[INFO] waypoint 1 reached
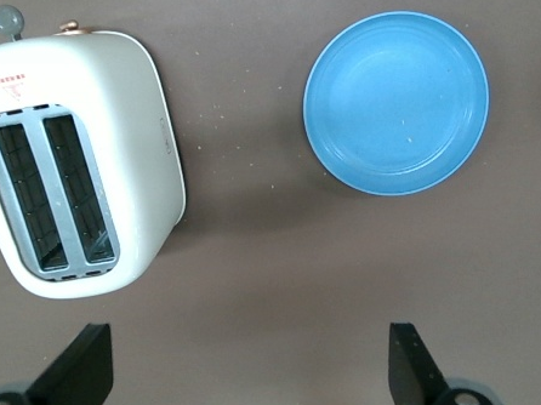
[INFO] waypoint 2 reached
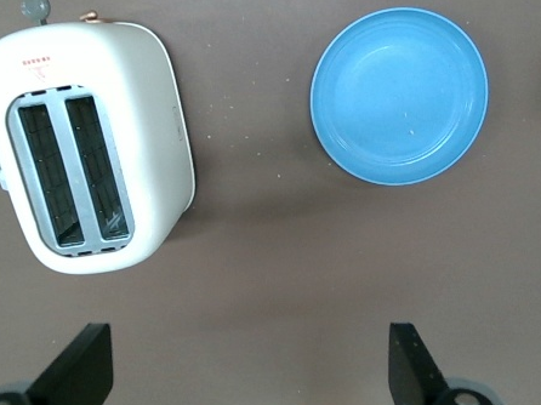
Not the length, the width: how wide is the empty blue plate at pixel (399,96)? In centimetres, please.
20.0 centimetres
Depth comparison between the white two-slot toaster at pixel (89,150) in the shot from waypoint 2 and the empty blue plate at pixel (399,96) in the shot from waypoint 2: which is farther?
the empty blue plate
